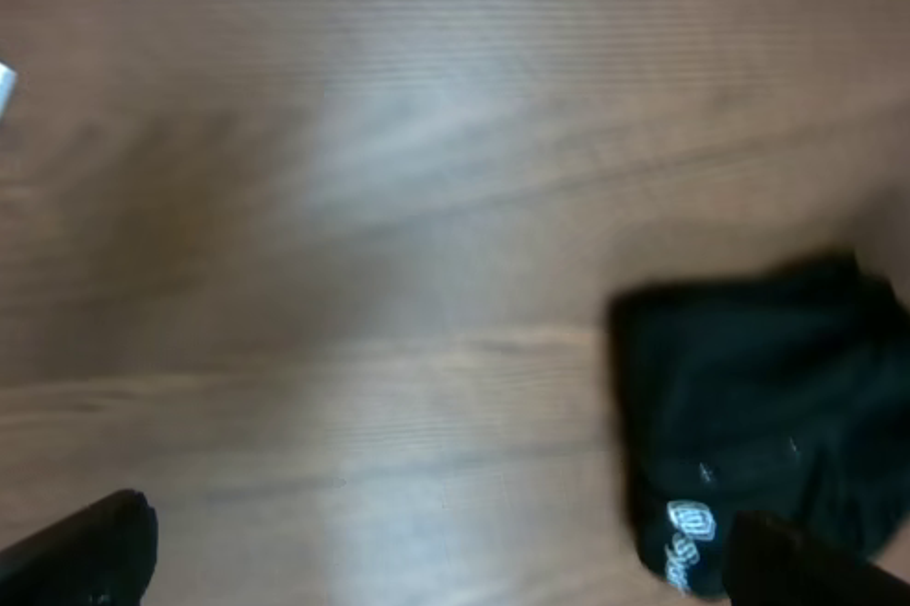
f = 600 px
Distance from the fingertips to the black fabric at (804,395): 293 mm.
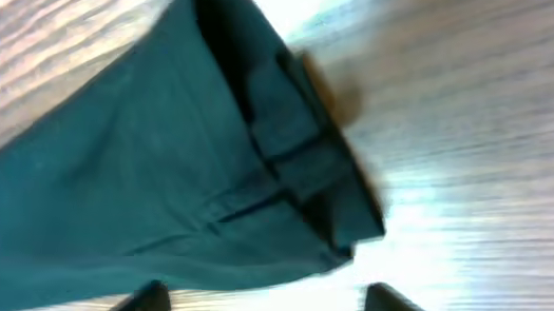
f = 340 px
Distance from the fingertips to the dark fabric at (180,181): 105 mm.
